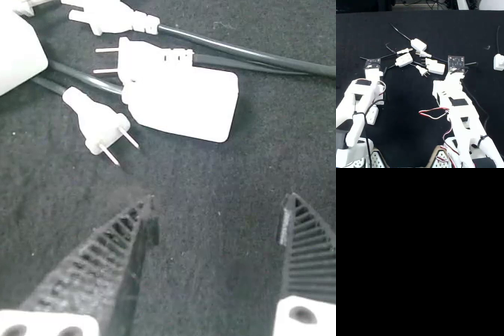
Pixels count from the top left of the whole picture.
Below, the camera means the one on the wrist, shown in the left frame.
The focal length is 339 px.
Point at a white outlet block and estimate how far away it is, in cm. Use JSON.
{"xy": [185, 100], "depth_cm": 16.3}
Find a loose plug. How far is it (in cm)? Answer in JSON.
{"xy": [96, 126], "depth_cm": 17.2}
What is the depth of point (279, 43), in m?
0.184
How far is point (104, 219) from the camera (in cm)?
16.9
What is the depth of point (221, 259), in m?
0.158
